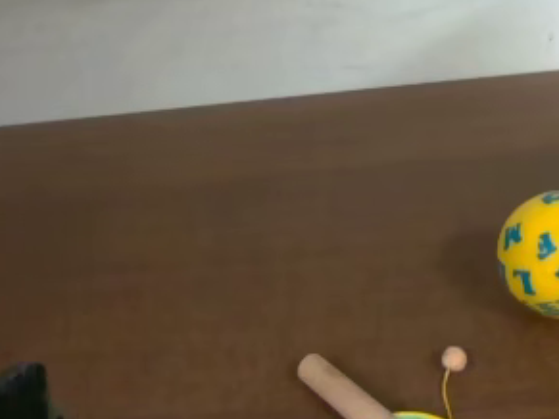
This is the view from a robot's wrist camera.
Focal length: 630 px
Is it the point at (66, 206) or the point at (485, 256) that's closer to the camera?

The point at (485, 256), by the look of it.

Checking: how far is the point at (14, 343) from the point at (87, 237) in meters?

Roughly 0.101 m in a straight line.

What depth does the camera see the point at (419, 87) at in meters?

The depth is 0.591 m.

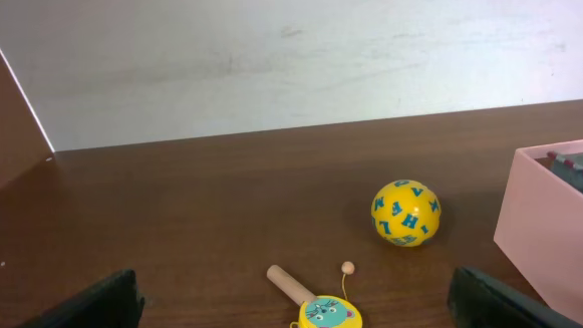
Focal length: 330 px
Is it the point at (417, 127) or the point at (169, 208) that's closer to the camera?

The point at (169, 208), by the look of it.

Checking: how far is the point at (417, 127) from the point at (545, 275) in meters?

Roughly 0.360 m in a straight line.

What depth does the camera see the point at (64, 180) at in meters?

The depth is 0.578 m.

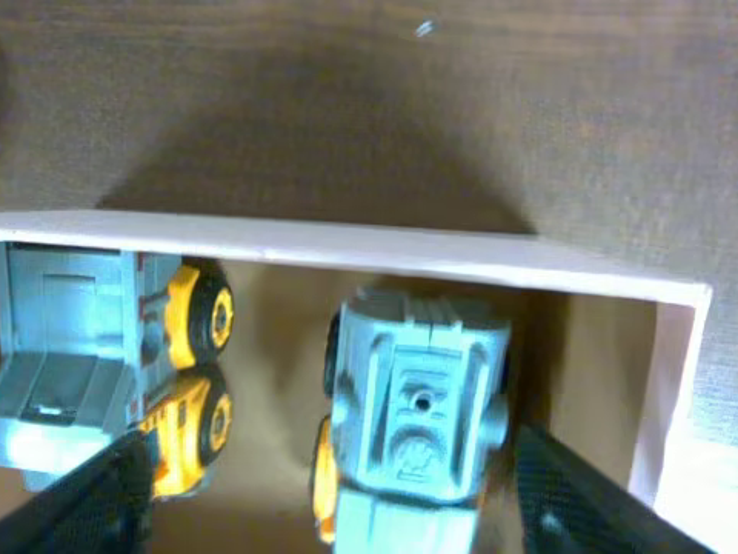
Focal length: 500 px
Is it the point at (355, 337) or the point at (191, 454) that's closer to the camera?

The point at (355, 337), by the look of it.

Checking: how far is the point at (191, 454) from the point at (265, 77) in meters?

Roughly 0.145 m in a straight line.

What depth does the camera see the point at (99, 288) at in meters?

The depth is 0.141 m.

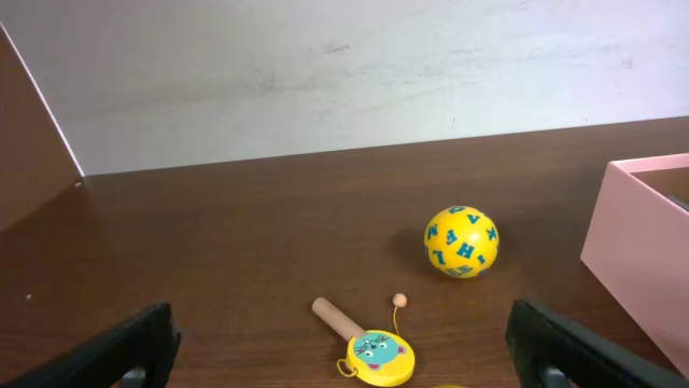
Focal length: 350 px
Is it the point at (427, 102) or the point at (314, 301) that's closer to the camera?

The point at (314, 301), by the look of it.

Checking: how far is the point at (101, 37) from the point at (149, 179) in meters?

Roughly 0.231 m in a straight line.

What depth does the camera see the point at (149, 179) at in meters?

The depth is 0.609 m.

